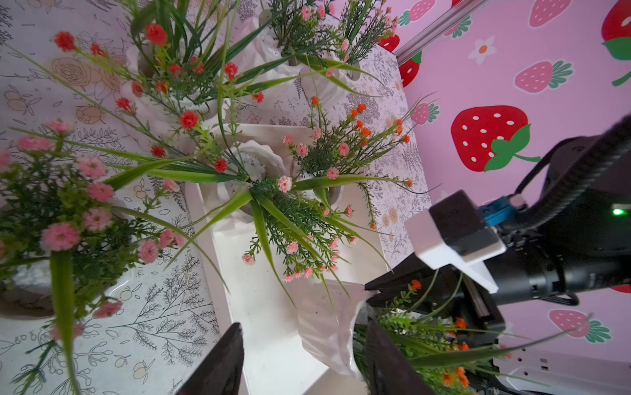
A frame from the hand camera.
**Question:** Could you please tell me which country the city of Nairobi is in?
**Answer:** Kenya

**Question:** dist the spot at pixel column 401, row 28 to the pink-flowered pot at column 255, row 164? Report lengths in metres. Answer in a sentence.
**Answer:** The pink-flowered pot at column 255, row 164 lies at a distance from the spot at pixel column 401, row 28 of about 0.666 metres.

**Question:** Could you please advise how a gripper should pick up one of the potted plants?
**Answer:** Gently, by the pot, keeping it upright

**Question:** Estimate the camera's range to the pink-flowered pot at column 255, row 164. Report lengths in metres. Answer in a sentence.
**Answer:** From where the picture was taken, the pink-flowered pot at column 255, row 164 is about 0.260 metres away.

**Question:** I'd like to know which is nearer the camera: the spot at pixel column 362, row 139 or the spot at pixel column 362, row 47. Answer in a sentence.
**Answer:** Comparing how far the spot at pixel column 362, row 139 and the spot at pixel column 362, row 47 are from the camera, the nearer is the spot at pixel column 362, row 139.

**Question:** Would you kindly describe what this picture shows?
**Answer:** Several white pots of pink, red and orange flowers stand on and around a white tray on a floral-patterned surface, with a black robot arm nearby and a pink strawberry-patterned backdrop.

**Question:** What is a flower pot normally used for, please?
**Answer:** Holding and displaying plants

